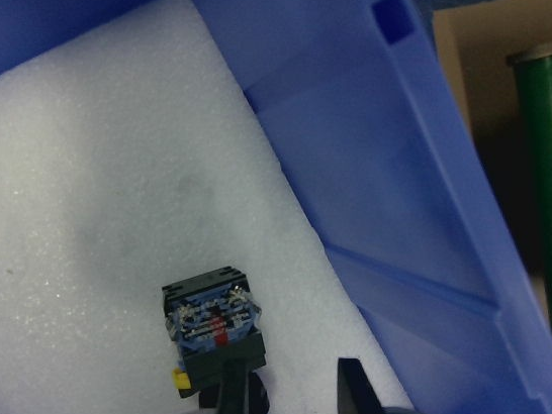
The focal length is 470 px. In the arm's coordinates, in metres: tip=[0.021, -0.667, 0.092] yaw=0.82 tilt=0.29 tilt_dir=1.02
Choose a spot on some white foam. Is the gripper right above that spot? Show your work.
White foam: at (107, 173)
Where the gripper would land: (264, 357)
Offset right in the picture ≈ -0.059 m
Offset up in the picture ≈ 0.078 m
Picture right, in the arm's axes = (cos(yaw), sin(yaw)) = (cos(0.82), sin(0.82)) = (0.682, 0.731)
Picture up, in the arm's axes = (-sin(yaw), cos(yaw)) = (-0.731, 0.682)
Move = offset right * picture right + offset up * picture up = -0.059 * (0.682, 0.731) + 0.078 * (-0.731, 0.682) = (-0.097, 0.010) m
New position = tip + move = (0.021, -0.667) + (-0.097, 0.010) = (-0.076, -0.657) m
Length of the move = sqrt((-0.097)^2 + 0.010^2) = 0.098 m
Lined up (within 0.02 m)? 0.098 >= 0.02, so no
